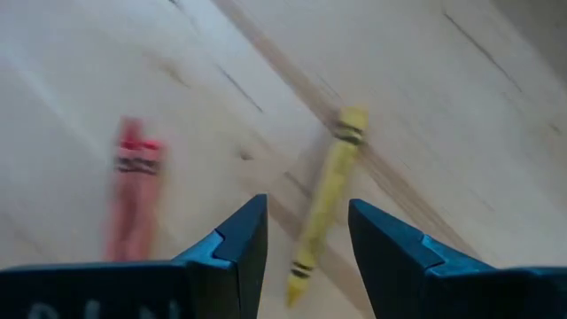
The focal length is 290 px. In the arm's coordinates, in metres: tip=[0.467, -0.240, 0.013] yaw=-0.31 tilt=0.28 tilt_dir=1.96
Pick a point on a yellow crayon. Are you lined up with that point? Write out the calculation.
Yellow crayon: pixel (323, 206)
Going straight down, the gripper lands at: (319, 198)
Offset right in the picture ~ 0.002 m
Offset up in the picture ~ -0.003 m
Picture right, in the arm's axes = (cos(yaw), sin(yaw)) = (cos(-0.31), sin(-0.31)) = (0.952, -0.305)
Picture up, in the arm's axes = (-sin(yaw), cos(yaw)) = (0.305, 0.952)
Move = offset right * picture right + offset up * picture up = 0.002 * (0.952, -0.305) + (-0.003) * (0.305, 0.952) = (0.001, -0.003) m
Target = tip + move = (0.467, -0.240) + (0.001, -0.003) = (0.468, -0.243) m
Length of the move = sqrt(0.001**2 + (-0.003)**2) = 0.003 m
Lined up (within 0.02 m)? 0.003 < 0.02, so yes
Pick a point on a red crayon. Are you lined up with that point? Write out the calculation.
Red crayon: pixel (129, 192)
Going straight down, the gripper lands at: (319, 198)
Offset right in the picture ~ -0.089 m
Offset up in the picture ~ -0.001 m
Picture right, in the arm's axes = (cos(yaw), sin(yaw)) = (cos(-0.31), sin(-0.31)) = (0.952, -0.305)
Picture up, in the arm's axes = (-sin(yaw), cos(yaw)) = (0.305, 0.952)
Move = offset right * picture right + offset up * picture up = -0.089 * (0.952, -0.305) + (-0.001) * (0.305, 0.952) = (-0.085, 0.026) m
Target = tip + move = (0.467, -0.240) + (-0.085, 0.026) = (0.382, -0.214) m
Length of the move = sqrt((-0.085)**2 + 0.026**2) = 0.089 m
Lined up (within 0.02 m)? 0.089 >= 0.02, so no
